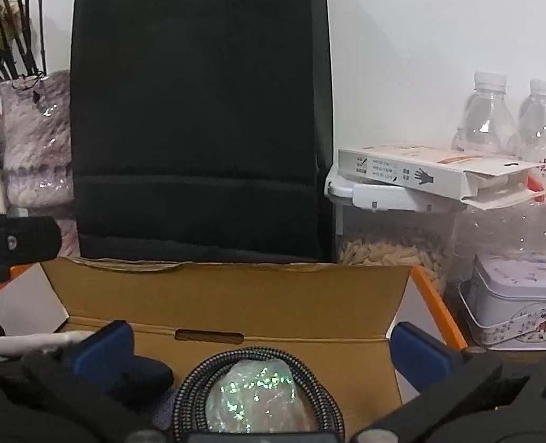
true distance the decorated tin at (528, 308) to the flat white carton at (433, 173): 13.9 centimeters
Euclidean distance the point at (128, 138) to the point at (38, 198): 13.4 centimeters
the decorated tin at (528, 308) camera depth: 26.3 centimeters
